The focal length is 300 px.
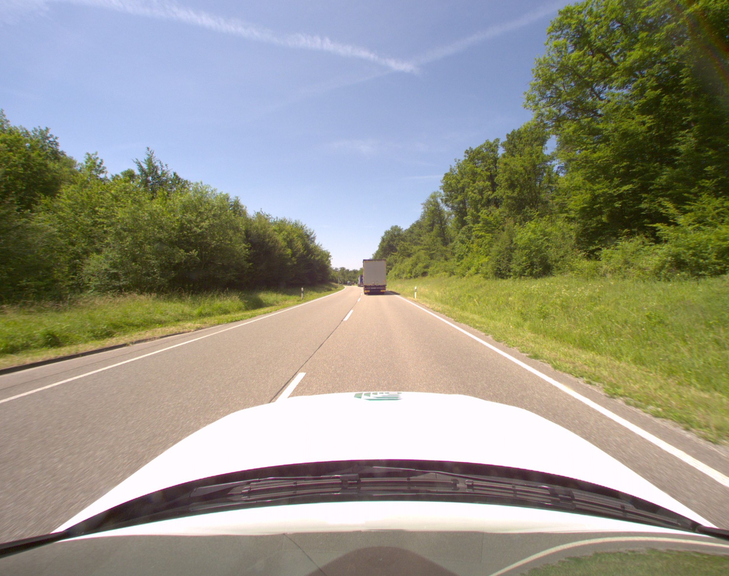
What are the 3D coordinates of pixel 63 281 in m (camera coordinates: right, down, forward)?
(-13.37, -0.31, 13.59)

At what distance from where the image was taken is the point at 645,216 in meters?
15.8

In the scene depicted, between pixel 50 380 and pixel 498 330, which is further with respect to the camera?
pixel 498 330

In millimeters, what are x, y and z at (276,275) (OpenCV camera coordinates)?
(-11051, -1611, 37530)

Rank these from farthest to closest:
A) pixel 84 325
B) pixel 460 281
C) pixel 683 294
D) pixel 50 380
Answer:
pixel 460 281 → pixel 84 325 → pixel 683 294 → pixel 50 380

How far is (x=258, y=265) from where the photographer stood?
102ft

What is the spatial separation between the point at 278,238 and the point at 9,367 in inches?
1222

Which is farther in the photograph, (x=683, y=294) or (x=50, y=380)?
(x=683, y=294)

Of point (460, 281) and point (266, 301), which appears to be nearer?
point (266, 301)

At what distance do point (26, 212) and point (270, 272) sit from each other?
56.8ft

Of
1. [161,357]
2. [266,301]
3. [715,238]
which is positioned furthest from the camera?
[266,301]

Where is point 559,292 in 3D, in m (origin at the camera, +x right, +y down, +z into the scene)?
(8.47, 0.21, 12.53)

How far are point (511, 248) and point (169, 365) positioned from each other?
76.4ft

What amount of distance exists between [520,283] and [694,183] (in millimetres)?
8940

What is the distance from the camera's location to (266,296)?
25950 mm

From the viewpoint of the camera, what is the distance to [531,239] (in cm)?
1837

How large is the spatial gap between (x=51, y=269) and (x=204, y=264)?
312 inches

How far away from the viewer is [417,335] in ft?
27.2

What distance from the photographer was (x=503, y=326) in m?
9.76

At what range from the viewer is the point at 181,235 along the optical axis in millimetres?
19804

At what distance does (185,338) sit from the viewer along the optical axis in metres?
8.81

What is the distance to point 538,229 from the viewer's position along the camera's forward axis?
61.2 ft

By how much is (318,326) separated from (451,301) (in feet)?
38.1
